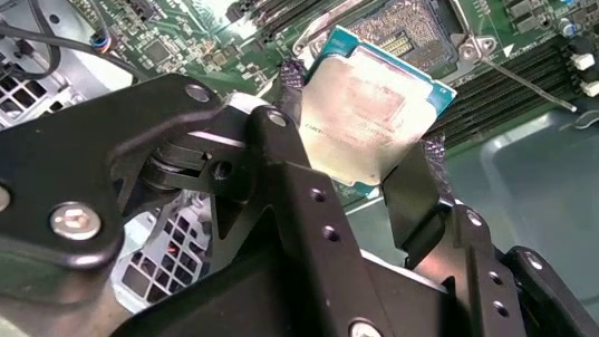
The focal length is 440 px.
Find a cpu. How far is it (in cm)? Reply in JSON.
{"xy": [376, 113], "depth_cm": 14.2}
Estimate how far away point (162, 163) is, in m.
0.099
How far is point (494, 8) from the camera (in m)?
0.244
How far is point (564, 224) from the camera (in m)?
0.221
